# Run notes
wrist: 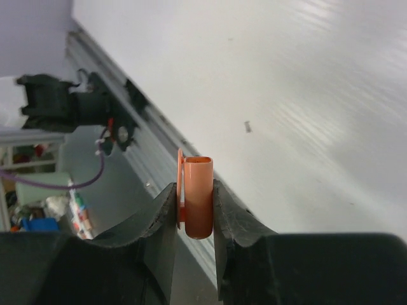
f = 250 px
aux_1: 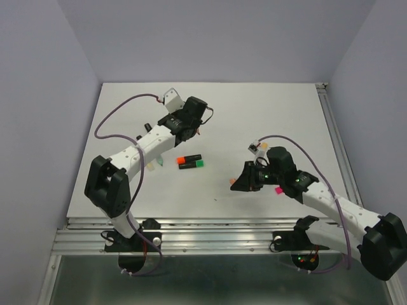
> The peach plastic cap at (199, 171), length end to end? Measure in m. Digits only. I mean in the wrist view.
0.041
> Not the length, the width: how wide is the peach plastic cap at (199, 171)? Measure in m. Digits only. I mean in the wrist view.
0.019
